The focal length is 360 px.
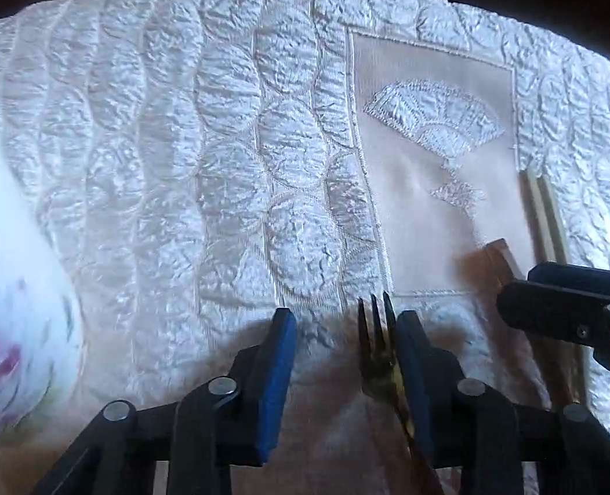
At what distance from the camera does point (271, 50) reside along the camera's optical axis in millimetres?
150

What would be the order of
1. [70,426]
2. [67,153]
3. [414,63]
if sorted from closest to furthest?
1. [70,426]
2. [67,153]
3. [414,63]

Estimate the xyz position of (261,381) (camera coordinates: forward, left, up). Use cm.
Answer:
(8.4, 1.1, -3.3)

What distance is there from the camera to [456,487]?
10.2 cm

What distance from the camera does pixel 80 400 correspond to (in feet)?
0.347

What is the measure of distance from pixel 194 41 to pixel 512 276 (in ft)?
0.597

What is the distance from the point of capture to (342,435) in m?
0.112

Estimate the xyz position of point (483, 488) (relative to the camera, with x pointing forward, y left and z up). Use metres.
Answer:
(0.046, -0.030, -0.043)

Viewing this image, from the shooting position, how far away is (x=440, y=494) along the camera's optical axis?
0.101 meters

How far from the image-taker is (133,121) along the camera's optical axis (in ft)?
0.473

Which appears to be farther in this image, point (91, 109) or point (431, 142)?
point (431, 142)

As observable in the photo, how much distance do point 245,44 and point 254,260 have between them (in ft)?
0.330

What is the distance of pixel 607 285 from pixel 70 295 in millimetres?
215

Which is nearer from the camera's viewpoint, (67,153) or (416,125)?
(67,153)

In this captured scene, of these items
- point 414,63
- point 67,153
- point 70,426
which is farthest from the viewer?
point 414,63

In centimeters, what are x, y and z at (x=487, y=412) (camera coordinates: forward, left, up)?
(6.4, -3.9, -3.7)

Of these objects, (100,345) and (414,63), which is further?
(414,63)

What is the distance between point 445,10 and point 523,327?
17.3 centimetres

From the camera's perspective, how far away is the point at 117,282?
0.129 m

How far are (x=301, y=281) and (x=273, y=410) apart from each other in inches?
2.40

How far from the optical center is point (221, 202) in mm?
145

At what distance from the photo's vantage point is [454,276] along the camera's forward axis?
0.466ft

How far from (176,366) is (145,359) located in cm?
1.2
